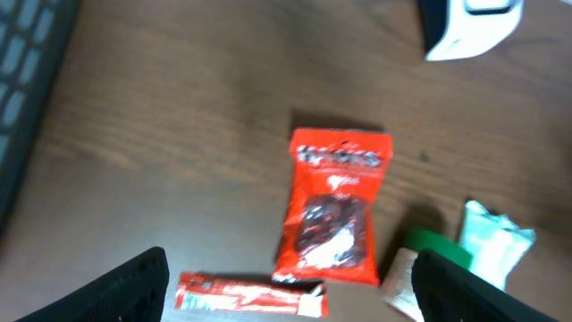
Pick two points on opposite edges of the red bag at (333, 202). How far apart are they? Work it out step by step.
Actual size ≈ 15.2 cm
Edges: (325, 277), (341, 130)
Size in pixels = √((341 - 325)² + (277 - 130)²) = 148 px
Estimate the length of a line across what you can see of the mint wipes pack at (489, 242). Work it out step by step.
Actual size ≈ 7.7 cm
Edges: (463, 227), (518, 260)
Size in pixels = √((518 - 463)² + (260 - 227)²) = 64 px
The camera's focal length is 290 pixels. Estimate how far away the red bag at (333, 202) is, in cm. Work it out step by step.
Depth = focal length · actual size / size in pixels = 290 · 15.2 / 148 = 29.8 cm
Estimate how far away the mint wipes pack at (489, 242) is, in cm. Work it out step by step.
Depth = focal length · actual size / size in pixels = 290 · 7.7 / 64 = 34.9 cm
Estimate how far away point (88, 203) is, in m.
0.277
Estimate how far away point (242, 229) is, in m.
0.304
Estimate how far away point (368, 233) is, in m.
0.302
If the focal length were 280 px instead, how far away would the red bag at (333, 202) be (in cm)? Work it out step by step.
Depth = focal length · actual size / size in pixels = 280 · 15.2 / 148 = 28.8 cm
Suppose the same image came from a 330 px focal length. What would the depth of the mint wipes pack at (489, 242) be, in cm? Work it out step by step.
Depth = focal length · actual size / size in pixels = 330 · 7.7 / 64 = 39.7 cm
